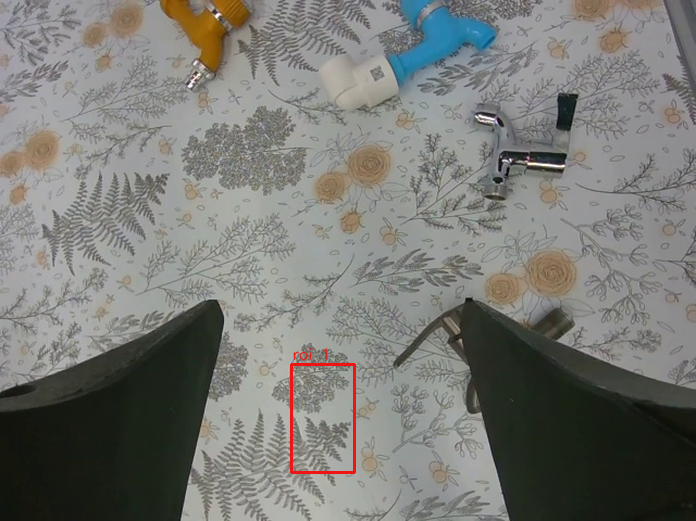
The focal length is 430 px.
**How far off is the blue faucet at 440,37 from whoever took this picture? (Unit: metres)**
0.367

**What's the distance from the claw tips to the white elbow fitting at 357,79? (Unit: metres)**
0.277

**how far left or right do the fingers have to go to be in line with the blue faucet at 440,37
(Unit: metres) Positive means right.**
0.088

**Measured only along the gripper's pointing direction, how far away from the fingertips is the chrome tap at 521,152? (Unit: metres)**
0.205

